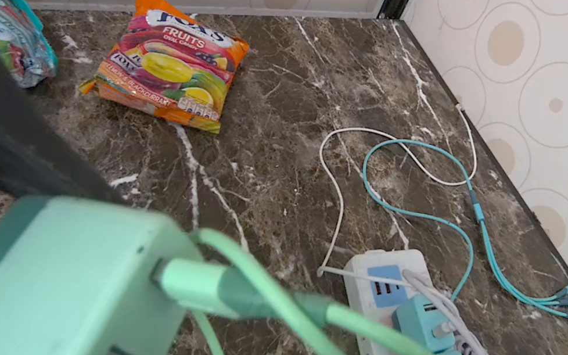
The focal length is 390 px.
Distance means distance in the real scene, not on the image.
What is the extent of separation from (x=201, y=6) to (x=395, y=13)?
1.114 ft

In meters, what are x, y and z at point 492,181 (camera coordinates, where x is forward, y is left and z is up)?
(0.496, -0.284, -0.005)

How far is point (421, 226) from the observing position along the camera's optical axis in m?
0.43

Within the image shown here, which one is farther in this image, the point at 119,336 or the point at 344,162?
the point at 344,162

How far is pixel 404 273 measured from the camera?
1.163 feet

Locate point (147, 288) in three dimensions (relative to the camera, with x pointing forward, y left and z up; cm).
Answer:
(8.7, 2.8, -2.1)

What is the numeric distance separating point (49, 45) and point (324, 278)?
1.105 feet

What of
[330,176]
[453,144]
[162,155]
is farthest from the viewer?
[453,144]

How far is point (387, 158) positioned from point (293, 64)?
0.17 m

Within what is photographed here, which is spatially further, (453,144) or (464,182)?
(453,144)

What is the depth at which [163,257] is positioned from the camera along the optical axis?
0.297 ft

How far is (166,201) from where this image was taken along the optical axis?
14.85 inches

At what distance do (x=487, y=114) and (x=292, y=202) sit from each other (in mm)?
356

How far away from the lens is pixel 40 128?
0.10 meters

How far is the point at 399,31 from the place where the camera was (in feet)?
2.07

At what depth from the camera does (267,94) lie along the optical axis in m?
0.48

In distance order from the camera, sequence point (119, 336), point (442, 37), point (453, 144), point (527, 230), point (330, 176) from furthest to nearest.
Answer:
1. point (442, 37)
2. point (453, 144)
3. point (527, 230)
4. point (330, 176)
5. point (119, 336)

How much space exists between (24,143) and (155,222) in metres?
0.04

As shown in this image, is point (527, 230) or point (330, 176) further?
point (527, 230)

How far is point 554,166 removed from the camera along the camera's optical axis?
477mm

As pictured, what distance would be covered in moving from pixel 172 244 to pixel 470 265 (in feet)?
1.33

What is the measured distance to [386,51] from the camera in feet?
1.94

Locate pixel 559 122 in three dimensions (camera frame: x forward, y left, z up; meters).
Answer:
(0.462, -0.361, 0.067)
